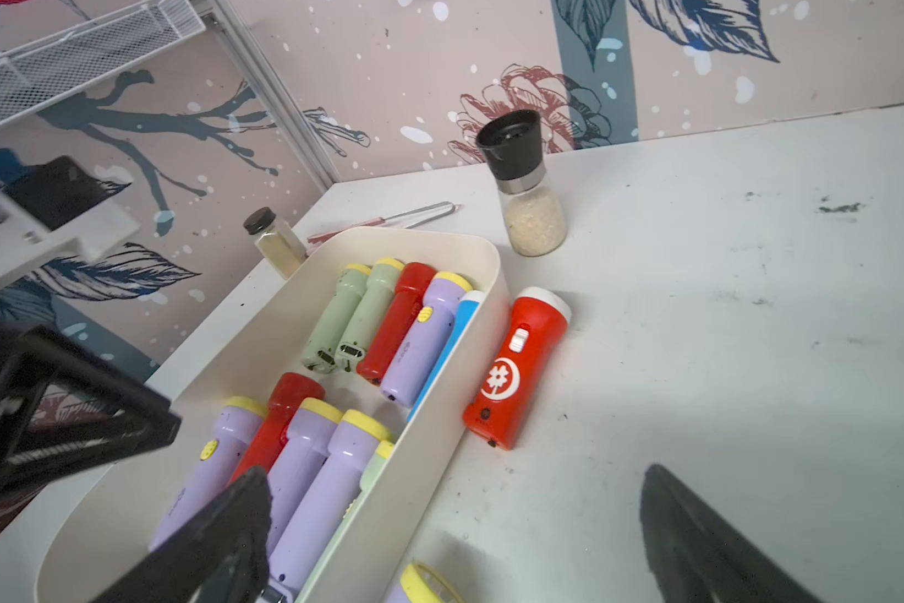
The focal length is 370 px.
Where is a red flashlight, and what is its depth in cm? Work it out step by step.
Position in the image: (493, 417)
Opposite edges: (485, 438), (551, 292)
Span in pixels = √((551 − 485)² + (438 − 292)²) = 160 px
Real span ≈ 11.4 cm
Distance = focal length × real span ÷ span in pixels = 370 × 11.4 ÷ 160 = 26.4 cm
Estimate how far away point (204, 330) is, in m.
0.578
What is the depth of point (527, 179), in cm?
35.0
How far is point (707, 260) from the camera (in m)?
0.318
